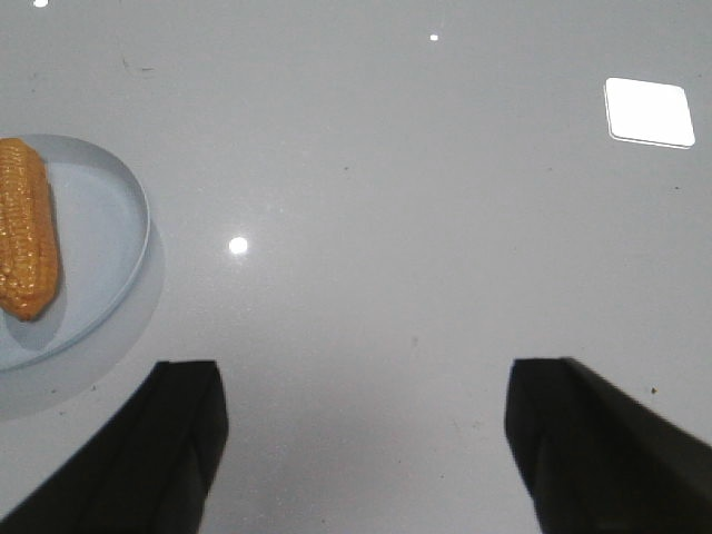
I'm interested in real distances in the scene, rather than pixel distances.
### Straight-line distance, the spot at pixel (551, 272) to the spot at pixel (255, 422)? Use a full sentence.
Taking depth into account, the spot at pixel (551, 272) and the spot at pixel (255, 422) are 22.6 cm apart.

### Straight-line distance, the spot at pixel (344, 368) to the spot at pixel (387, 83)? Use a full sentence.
Taking depth into account, the spot at pixel (344, 368) and the spot at pixel (387, 83) are 26.1 cm apart.

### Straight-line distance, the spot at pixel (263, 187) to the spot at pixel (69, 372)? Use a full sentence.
Taking depth into account, the spot at pixel (263, 187) and the spot at pixel (69, 372) are 18.0 cm apart.

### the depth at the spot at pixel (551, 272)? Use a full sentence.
The picture puts the spot at pixel (551, 272) at a depth of 39.0 cm.

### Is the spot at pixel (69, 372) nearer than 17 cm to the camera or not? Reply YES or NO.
NO.

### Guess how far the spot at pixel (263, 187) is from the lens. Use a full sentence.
In camera coordinates, the spot at pixel (263, 187) has a depth of 41.6 cm.

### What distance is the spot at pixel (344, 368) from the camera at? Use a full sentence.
The range from the camera to the spot at pixel (344, 368) is 34.6 cm.

